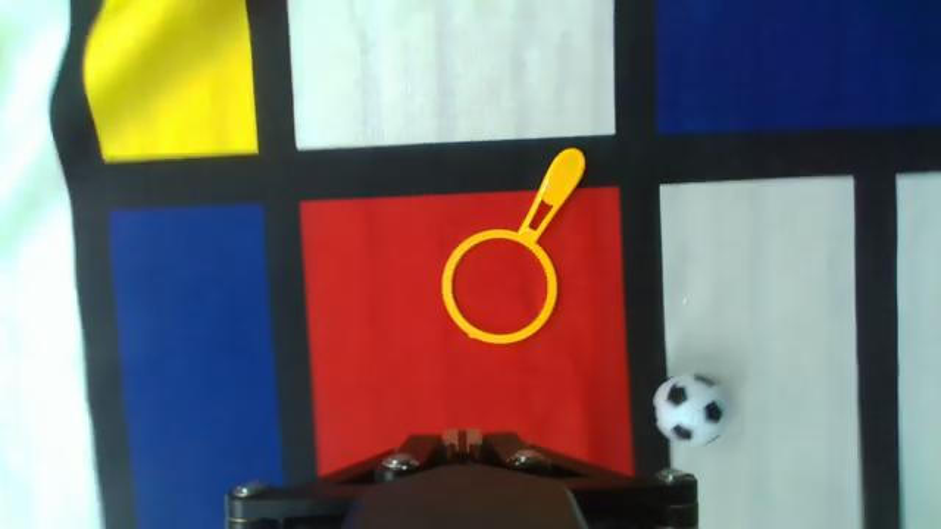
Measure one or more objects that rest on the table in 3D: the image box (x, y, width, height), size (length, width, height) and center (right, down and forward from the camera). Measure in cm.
small soccer ball: [654, 375, 72, 72]; [3.4, 3.1, 1.9]; [11.2, 7.5, 34.4] cm

